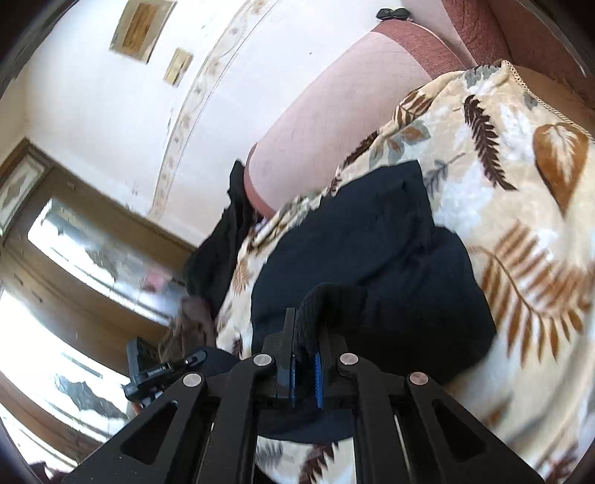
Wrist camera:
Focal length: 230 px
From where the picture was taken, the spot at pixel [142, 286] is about 108.4cm away.
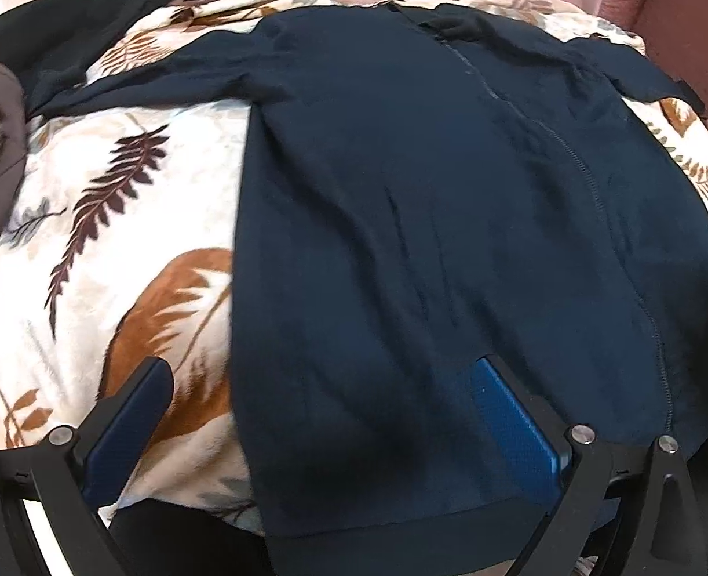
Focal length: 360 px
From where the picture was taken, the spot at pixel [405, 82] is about 26.4cm away.
